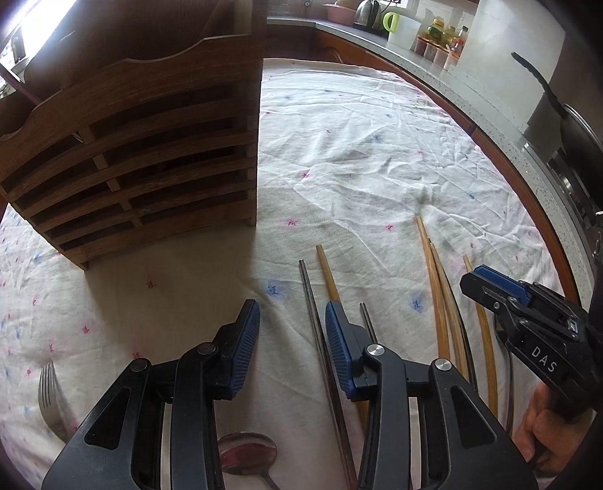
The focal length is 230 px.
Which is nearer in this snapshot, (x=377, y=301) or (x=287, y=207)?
(x=377, y=301)

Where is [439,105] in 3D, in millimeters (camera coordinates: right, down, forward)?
(332, -315, 364)

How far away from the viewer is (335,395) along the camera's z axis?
0.344ft

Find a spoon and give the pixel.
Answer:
(248, 455)

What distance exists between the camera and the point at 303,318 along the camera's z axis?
12.5cm

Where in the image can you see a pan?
(576,139)

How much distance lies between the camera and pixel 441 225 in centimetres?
17.4

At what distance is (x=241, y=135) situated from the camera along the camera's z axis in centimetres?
9.1

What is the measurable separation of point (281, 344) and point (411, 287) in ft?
0.307

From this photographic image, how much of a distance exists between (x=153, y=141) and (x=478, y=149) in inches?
17.53

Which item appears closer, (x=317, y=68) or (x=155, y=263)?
(x=155, y=263)

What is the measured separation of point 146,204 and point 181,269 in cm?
4.6

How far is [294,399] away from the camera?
0.102m

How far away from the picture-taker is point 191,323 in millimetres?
116

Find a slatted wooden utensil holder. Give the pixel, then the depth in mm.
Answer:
(132, 150), 75 mm

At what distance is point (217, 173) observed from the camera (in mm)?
105

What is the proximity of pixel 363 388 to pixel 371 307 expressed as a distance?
74 mm

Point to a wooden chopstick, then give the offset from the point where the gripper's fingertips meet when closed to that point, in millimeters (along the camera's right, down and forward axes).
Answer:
(326, 273), offset (23, -19, 9)

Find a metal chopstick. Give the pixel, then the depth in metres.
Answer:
[307, 286], 0.135 metres

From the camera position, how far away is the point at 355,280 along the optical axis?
0.140m

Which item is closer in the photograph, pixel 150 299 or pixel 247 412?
pixel 247 412

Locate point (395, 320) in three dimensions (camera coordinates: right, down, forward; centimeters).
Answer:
(6.5, 4.5, 12.9)
